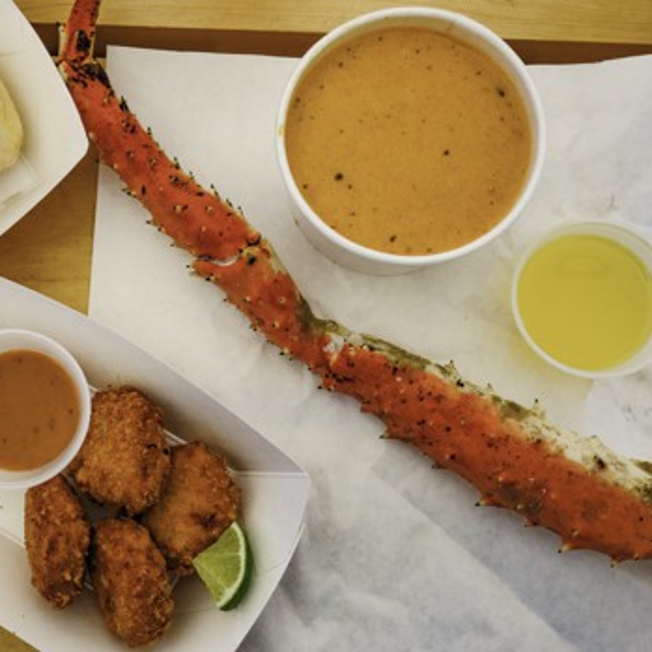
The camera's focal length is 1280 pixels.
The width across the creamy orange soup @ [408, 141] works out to 0.084 m.
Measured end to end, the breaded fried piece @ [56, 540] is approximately 0.048 m.
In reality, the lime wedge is 0.022 m wide.
